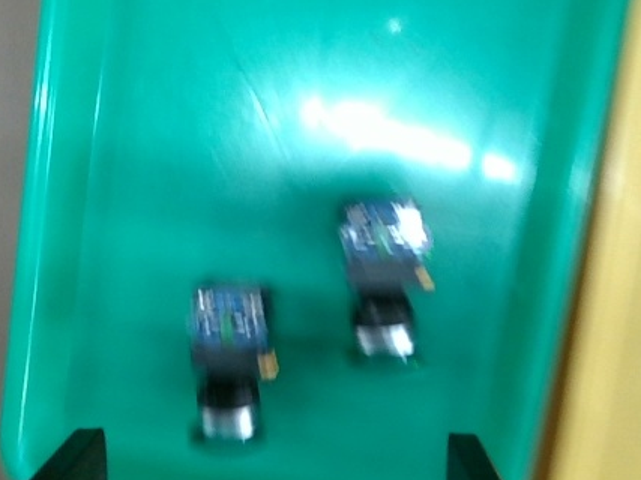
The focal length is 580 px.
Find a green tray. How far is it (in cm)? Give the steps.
Position in the image: (275, 47)
Opposite edges: (27, 174), (581, 228)
Size in the image = √((581 − 27)² + (228 − 174)²) = 557 px
True size ≈ 25.1 cm
Depth = focal length × true size / size in the image = 580 × 25.1 / 557 = 26.1 cm
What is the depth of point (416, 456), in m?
0.294
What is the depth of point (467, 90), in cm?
27.3
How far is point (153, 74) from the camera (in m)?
0.279
